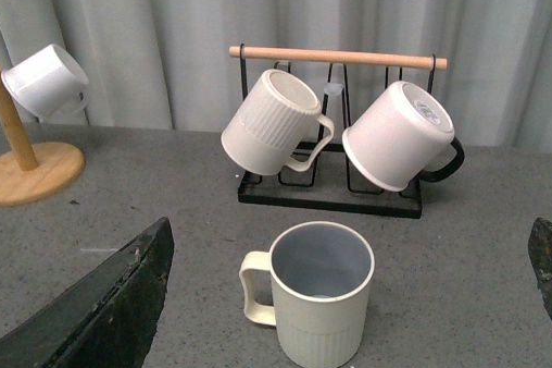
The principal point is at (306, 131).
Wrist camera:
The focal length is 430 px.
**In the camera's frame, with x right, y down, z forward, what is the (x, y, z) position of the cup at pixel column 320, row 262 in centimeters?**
1.2, 12.1, 40.0

